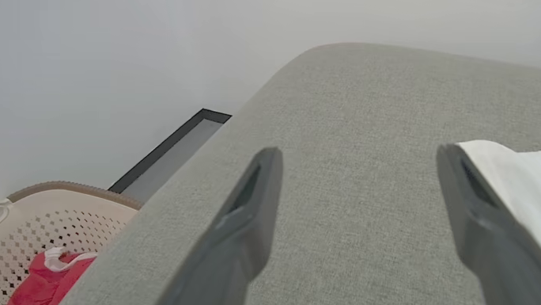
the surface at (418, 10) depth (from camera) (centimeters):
59
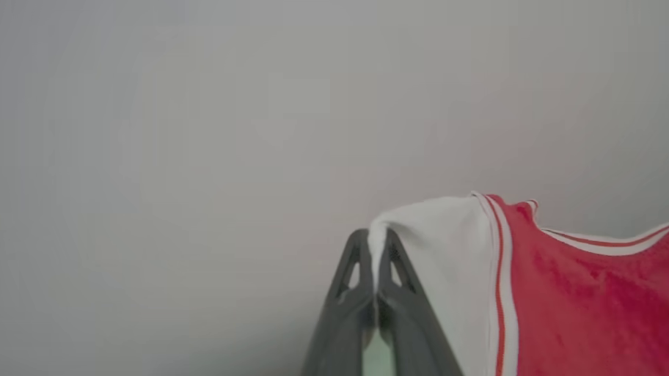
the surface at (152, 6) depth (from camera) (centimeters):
26
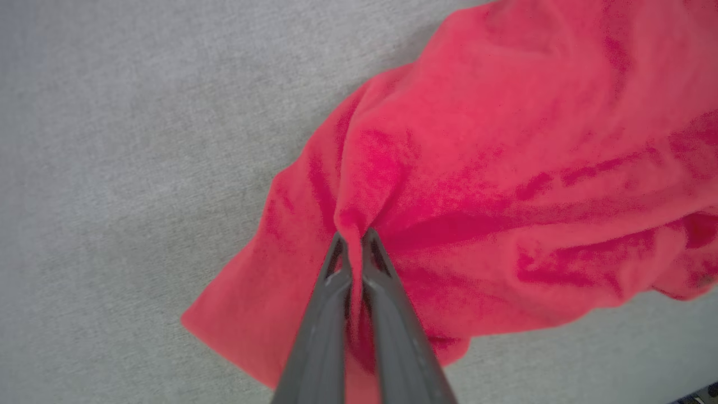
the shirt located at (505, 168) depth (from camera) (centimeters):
14
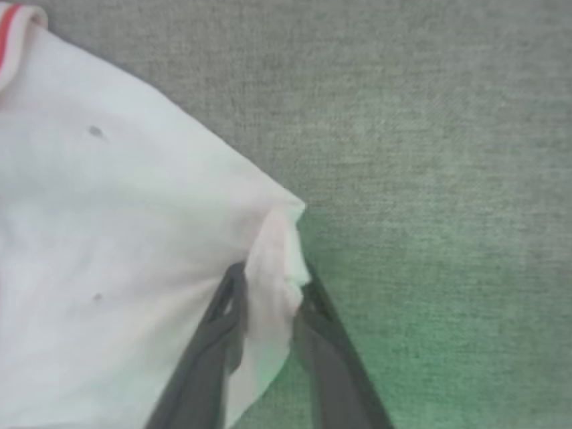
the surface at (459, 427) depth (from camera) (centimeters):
10
